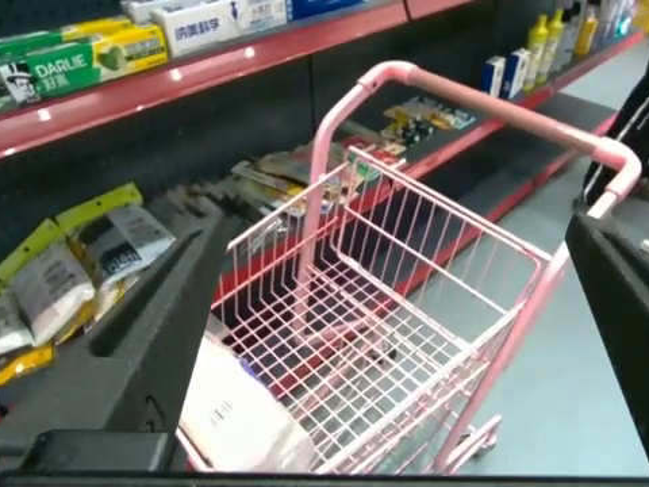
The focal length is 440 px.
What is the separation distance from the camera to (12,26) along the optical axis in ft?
2.474

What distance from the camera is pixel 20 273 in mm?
874

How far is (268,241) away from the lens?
940mm

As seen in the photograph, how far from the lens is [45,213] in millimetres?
908

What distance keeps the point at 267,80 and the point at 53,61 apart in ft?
1.950

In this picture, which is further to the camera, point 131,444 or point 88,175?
point 88,175

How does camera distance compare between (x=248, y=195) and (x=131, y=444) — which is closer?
(x=131, y=444)

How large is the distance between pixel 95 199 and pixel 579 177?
1802 millimetres

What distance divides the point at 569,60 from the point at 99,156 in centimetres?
156.2

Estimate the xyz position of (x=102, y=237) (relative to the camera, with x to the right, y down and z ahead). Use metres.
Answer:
(-0.411, -0.011, 0.865)

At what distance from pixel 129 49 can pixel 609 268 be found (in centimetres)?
64.0

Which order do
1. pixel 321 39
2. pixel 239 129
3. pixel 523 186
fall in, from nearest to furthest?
pixel 321 39
pixel 239 129
pixel 523 186

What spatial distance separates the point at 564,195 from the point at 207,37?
1.599m

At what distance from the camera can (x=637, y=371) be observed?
0.086m

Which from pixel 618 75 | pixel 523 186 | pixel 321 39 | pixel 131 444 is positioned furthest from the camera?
pixel 618 75

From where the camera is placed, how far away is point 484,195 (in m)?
1.622

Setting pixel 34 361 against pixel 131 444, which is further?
pixel 34 361

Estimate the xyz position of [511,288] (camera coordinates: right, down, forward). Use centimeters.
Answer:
(62.2, 15.1, 143.7)

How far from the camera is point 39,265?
863 millimetres

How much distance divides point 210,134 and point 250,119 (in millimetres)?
111

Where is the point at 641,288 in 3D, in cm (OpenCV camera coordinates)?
(6.7, 1.0, 8.9)

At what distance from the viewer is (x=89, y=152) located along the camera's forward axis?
2.979 ft

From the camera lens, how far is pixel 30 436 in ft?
0.212
